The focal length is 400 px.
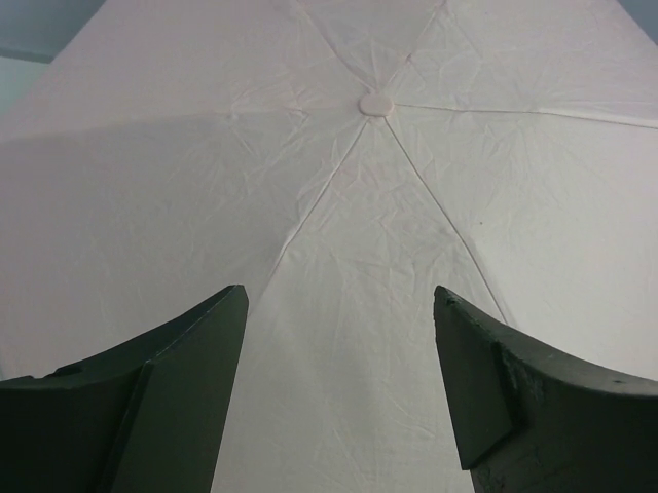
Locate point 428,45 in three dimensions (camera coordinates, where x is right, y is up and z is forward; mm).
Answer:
(66, 143, 282)

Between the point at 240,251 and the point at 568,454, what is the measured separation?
0.216m

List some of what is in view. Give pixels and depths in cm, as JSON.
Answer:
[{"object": "small round cap", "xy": [377, 102], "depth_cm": 26.5}]

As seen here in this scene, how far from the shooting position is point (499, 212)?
247 millimetres

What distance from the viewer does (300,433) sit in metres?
0.229

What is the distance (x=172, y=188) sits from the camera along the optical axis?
272 mm

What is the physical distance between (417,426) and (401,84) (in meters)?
0.216

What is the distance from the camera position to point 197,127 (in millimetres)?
280

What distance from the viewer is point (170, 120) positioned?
287 millimetres

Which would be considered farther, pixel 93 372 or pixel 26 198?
pixel 26 198

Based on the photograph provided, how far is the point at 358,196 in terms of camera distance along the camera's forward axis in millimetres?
254

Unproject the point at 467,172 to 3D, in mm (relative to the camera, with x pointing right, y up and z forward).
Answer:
(85, 48, 255)

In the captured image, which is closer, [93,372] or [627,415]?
[627,415]

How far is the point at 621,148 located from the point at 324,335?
22.8 cm

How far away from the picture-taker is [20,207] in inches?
11.50

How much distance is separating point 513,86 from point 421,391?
21.1cm

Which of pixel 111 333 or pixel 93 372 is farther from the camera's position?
pixel 111 333

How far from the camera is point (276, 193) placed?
0.848 feet
